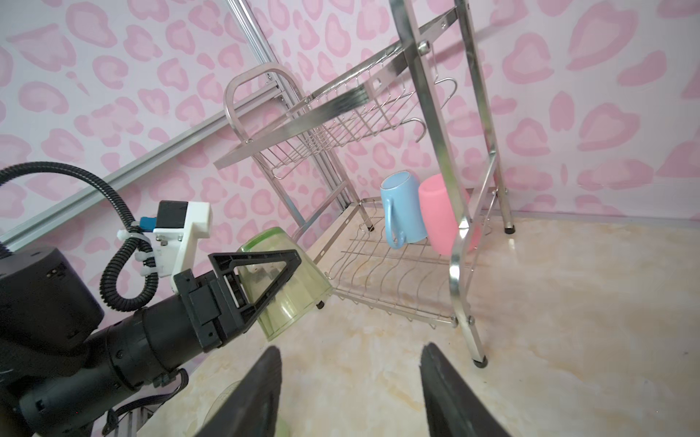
- What distance separates the surface at [290, 52] from the camera?
- 0.625 m
- Which sits in front relative to the camera, the surface at [496, 261] or the surface at [168, 306]?
- the surface at [168, 306]
- Estimate how far from the lens the surface at [194, 406] is.
- 0.476 m
